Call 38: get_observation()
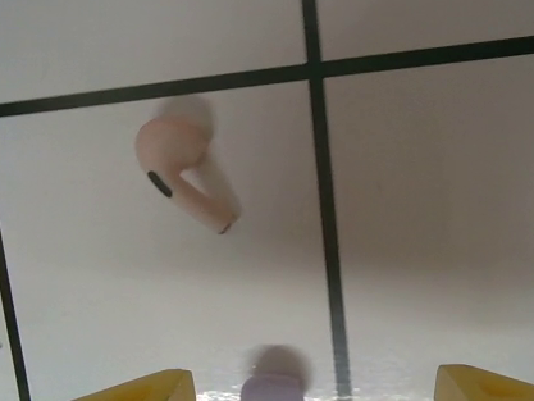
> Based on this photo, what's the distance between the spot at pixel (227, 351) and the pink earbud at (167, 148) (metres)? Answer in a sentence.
Measured point to point, the spot at pixel (227, 351) and the pink earbud at (167, 148) are 0.058 m apart.
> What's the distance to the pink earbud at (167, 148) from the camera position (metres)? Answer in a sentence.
The distance between the camera and the pink earbud at (167, 148) comes out to 0.126 m.
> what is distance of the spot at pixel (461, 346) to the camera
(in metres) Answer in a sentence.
In camera coordinates, the spot at pixel (461, 346) has a depth of 0.123 m.
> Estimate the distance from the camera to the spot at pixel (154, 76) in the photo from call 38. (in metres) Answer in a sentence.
The spot at pixel (154, 76) in the photo from call 38 has a depth from the camera of 0.134 m.
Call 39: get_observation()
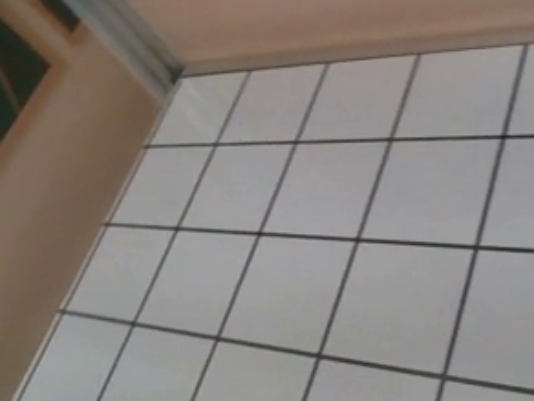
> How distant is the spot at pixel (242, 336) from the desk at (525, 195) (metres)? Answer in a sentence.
The segment joining the desk at (525, 195) and the spot at pixel (242, 336) has a length of 0.247 m.
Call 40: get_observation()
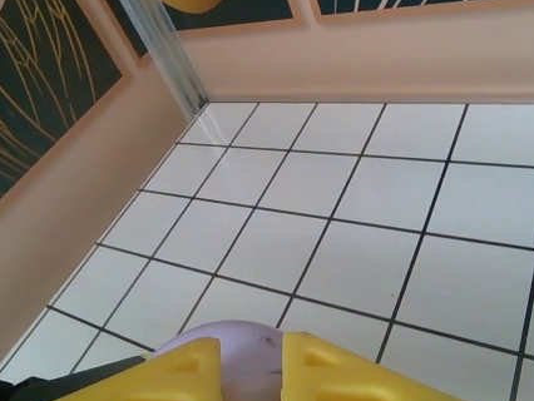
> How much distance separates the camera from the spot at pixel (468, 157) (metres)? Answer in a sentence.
The camera is separated from the spot at pixel (468, 157) by 0.538 m.
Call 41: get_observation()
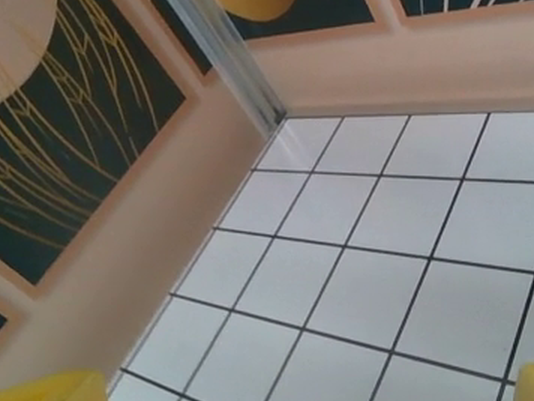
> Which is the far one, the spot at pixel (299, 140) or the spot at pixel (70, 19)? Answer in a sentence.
Of the spot at pixel (299, 140) and the spot at pixel (70, 19), the more remote from the camera is the spot at pixel (299, 140).
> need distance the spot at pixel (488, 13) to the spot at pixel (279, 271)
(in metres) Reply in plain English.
Straight-line distance, the spot at pixel (488, 13) to the spot at pixel (279, 271): 0.350 m.
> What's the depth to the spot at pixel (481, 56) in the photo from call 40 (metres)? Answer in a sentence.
Relative to the camera, the spot at pixel (481, 56) in the photo from call 40 sits at a depth of 0.584 m.
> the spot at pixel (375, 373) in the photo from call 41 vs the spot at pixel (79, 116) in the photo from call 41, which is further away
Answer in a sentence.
Ranking the spot at pixel (375, 373) in the photo from call 41 and the spot at pixel (79, 116) in the photo from call 41 by depth, the farther comes out as the spot at pixel (79, 116) in the photo from call 41.
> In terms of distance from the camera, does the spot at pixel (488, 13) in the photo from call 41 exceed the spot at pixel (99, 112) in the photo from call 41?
No.
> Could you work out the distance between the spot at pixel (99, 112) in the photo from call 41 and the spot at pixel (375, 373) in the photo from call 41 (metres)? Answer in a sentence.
The distance from the spot at pixel (99, 112) in the photo from call 41 to the spot at pixel (375, 373) in the photo from call 41 is 0.440 m.
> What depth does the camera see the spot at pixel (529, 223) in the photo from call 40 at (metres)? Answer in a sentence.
The distance between the camera and the spot at pixel (529, 223) in the photo from call 40 comes out to 0.460 m.
